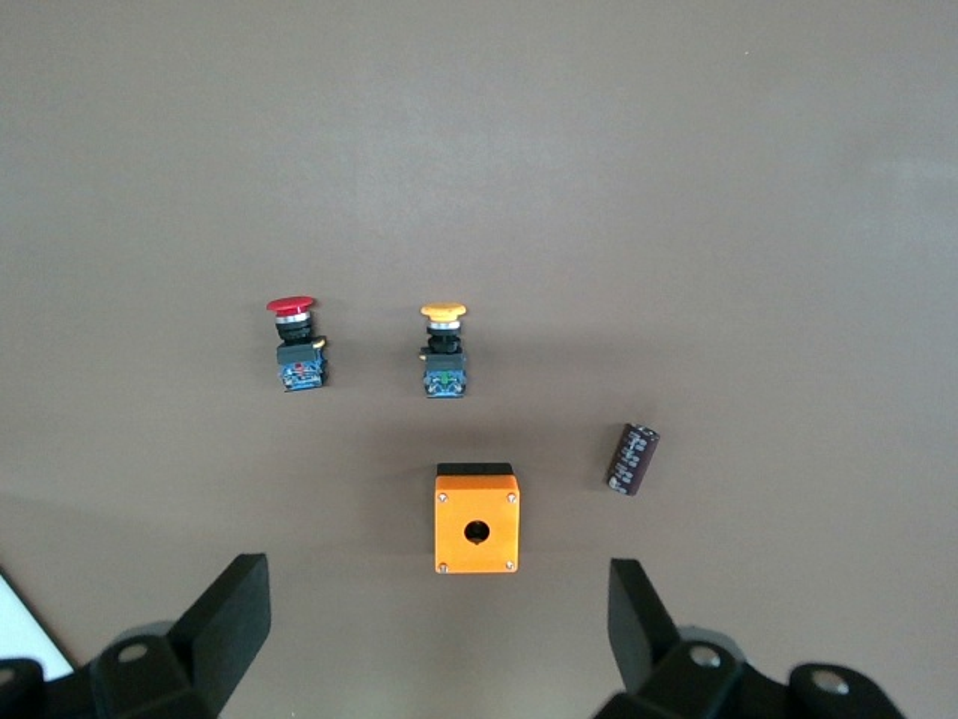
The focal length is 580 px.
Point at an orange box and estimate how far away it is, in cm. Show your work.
Pixel: (476, 517)
Opposite edges: (477, 465), (477, 574)
Apparent size = 574 - 465 = 109 px
True size: about 9.5 cm
Depth = focal length * true size / apparent size = 580 * 9.5 / 109 = 50.6 cm
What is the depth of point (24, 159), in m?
0.473
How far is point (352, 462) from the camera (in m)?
0.543
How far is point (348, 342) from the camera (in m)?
0.519
